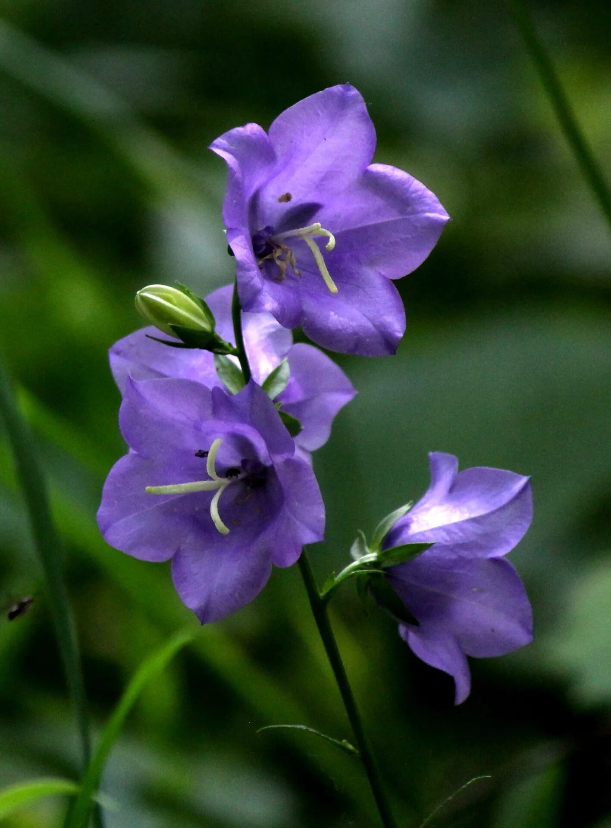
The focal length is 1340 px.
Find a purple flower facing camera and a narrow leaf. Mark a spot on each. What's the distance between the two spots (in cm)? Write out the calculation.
Purple flower facing camera: pixel (324, 223), depth ≈ 21.5 cm
Narrow leaf: pixel (316, 733), depth ≈ 18.7 cm
Offset across the image ≈ 7.5 cm
Depth offset = 21.5 − 18.7 = 2.8 cm
Straight-line distance = √(offset across the image² + depth offset²) = √(7.5² + 2.8²) = 8.0 cm
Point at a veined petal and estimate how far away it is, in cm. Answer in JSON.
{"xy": [464, 607], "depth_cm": 20.1}
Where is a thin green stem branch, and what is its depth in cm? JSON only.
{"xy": [239, 334], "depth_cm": 19.5}
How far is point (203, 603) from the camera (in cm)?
18.8
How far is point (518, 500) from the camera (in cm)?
19.8
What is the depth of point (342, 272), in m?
0.208
